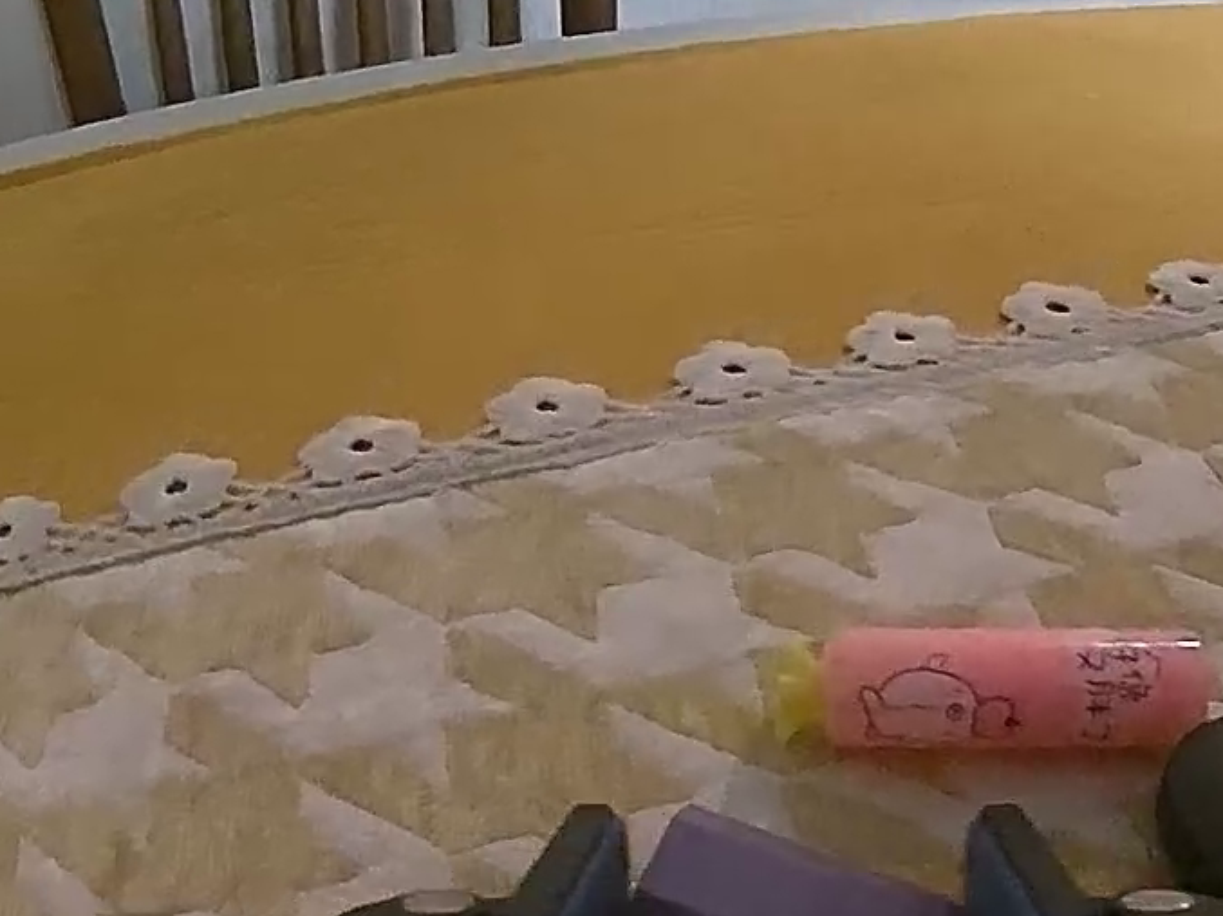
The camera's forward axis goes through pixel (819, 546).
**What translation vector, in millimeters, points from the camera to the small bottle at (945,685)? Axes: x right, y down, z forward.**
(20, 22, 178)

